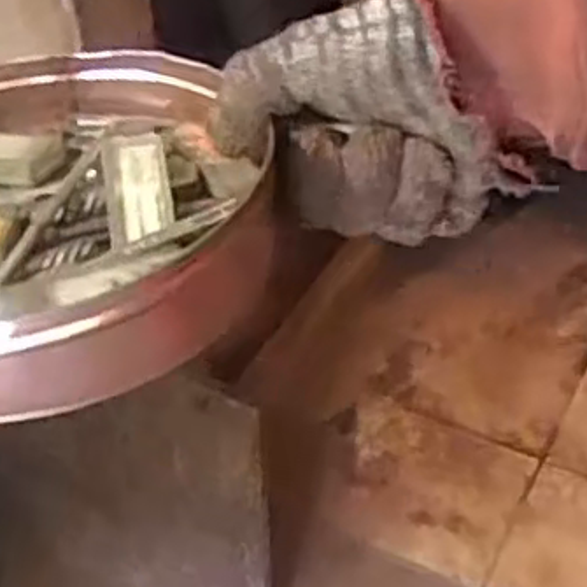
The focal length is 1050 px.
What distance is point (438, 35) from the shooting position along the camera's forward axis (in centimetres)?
40.2

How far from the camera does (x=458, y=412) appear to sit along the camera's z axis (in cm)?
160.4

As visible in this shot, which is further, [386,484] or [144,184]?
[386,484]

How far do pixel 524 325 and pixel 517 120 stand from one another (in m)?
1.37

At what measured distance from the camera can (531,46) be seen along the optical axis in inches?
15.97

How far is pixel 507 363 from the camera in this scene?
168.7 centimetres

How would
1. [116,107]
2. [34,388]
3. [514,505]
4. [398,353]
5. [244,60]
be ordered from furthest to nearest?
[398,353], [514,505], [116,107], [244,60], [34,388]

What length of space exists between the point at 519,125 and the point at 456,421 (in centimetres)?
121.1

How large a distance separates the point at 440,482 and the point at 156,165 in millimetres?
1120

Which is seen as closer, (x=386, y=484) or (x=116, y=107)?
(x=116, y=107)

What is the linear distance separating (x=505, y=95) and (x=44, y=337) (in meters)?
0.20

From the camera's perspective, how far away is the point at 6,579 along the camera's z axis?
4.508 ft

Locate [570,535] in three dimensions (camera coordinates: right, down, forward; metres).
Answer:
(0.360, 0.315, 1.450)

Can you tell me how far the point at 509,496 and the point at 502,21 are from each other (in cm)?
116.4

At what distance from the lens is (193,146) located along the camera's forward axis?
18.87 inches

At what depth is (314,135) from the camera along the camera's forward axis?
1.425 feet

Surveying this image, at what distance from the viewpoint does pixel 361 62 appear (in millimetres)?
411

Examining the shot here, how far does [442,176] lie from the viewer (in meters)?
0.43

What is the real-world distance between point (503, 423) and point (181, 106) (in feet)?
3.92

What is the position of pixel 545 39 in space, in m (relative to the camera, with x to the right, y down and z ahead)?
(0.095, -0.097, 0.403)

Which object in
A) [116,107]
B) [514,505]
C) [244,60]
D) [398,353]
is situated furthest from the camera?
[398,353]

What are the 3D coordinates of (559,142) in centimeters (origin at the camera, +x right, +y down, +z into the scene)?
(10.3, -5.9, 41.5)

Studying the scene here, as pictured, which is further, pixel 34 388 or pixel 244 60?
pixel 244 60
